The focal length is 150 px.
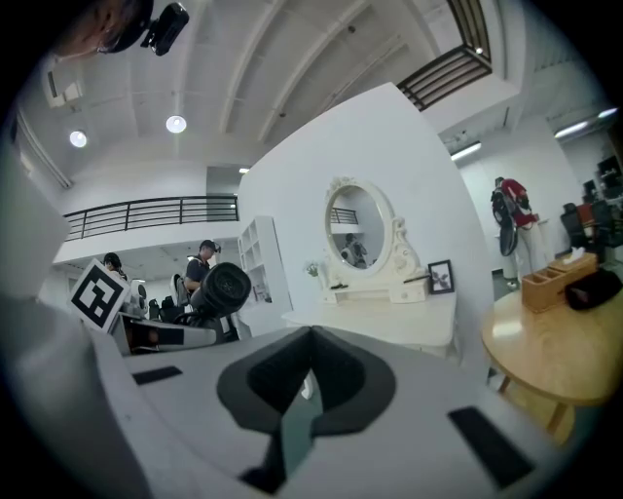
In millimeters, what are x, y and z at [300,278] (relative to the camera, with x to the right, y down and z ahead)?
(-137, 309, 1597)

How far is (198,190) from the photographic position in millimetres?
3671

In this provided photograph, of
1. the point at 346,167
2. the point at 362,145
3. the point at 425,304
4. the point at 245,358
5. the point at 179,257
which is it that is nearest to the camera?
the point at 245,358

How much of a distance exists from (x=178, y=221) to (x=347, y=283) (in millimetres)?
4276

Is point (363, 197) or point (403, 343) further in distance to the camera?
point (363, 197)

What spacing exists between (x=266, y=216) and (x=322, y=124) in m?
1.310

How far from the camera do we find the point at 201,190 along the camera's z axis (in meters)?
3.724

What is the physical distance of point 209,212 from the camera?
138.35 inches

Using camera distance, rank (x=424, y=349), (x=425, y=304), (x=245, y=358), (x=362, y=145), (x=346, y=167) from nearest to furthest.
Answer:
(x=245, y=358)
(x=424, y=349)
(x=425, y=304)
(x=362, y=145)
(x=346, y=167)

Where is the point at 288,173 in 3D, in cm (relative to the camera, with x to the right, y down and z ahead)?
(-27.8, -87.8, 157.3)

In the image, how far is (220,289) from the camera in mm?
164

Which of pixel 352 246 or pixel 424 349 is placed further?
pixel 352 246

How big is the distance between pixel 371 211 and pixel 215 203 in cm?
427.3

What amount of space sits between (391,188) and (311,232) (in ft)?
2.605

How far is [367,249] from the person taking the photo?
2.991 ft

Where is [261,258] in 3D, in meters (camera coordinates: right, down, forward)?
(-0.653, 0.109, 1.812)

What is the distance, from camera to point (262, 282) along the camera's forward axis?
1997 mm

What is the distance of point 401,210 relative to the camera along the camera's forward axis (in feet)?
2.365

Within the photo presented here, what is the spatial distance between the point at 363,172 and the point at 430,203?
461 millimetres

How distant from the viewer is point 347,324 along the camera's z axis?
59.4 cm

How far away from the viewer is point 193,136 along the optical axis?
353.0 centimetres

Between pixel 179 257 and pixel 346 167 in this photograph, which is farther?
pixel 179 257

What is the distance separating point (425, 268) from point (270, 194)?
203.6 cm
